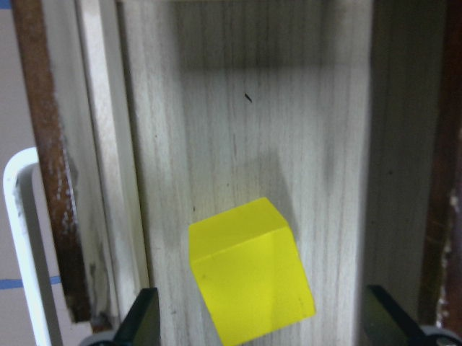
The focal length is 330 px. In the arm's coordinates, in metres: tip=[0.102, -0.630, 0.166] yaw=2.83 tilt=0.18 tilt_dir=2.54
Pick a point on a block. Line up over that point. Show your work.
Block: at (249, 270)
Spot straight below the gripper: (258, 294)
Error right in the picture: about -0.005 m
Error up in the picture: about 0.014 m
Picture right, in the arm's axes = (cos(yaw), sin(yaw)) = (cos(2.83), sin(2.83)) = (-0.952, 0.307)
Picture up, in the arm's axes = (-sin(yaw), cos(yaw)) = (-0.307, -0.952)
Move = error right * picture right + error up * picture up = -0.005 * (-0.952, 0.307) + 0.014 * (-0.307, -0.952) = (0.000, -0.015) m
New position = tip + move = (0.102, -0.630) + (0.000, -0.015) = (0.102, -0.645) m
Length of the move = sqrt(0.000^2 + (-0.015)^2) = 0.015 m
Lined up to begin with (within 0.02 m)? 0.015 < 0.02, so yes
